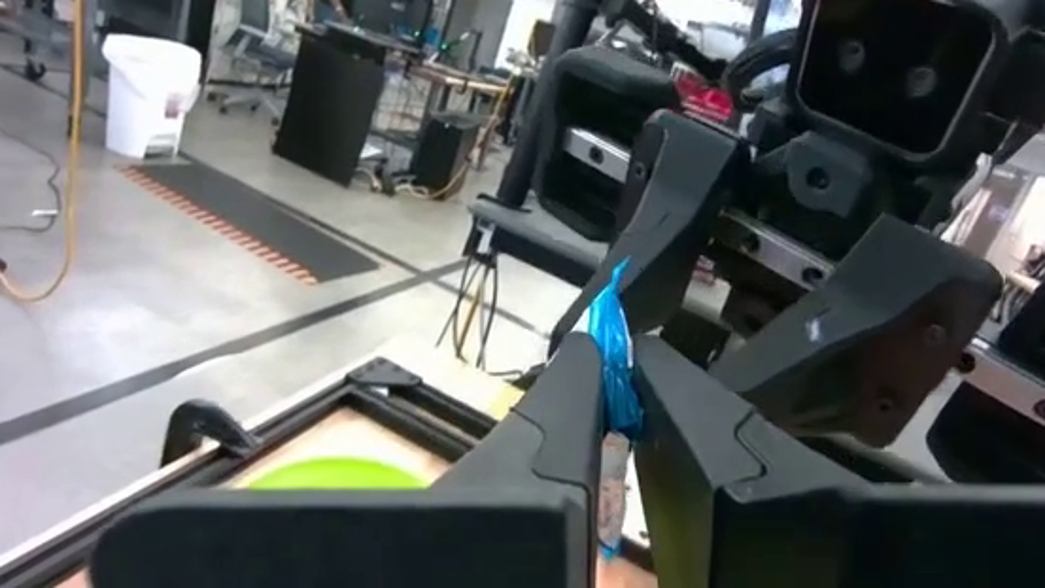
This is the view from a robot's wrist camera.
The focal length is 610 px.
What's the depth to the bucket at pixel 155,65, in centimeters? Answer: 330.4
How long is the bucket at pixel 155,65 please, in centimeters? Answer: 62.1
